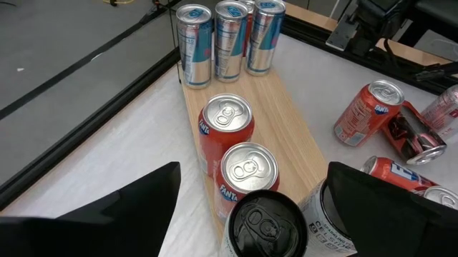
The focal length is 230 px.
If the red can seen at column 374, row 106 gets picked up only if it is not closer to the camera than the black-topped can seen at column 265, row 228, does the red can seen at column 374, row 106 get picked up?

Yes.

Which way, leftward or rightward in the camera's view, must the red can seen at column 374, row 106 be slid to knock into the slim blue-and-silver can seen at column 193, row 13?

Leftward.

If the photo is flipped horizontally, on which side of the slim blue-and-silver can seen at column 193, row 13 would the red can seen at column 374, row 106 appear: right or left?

Left.

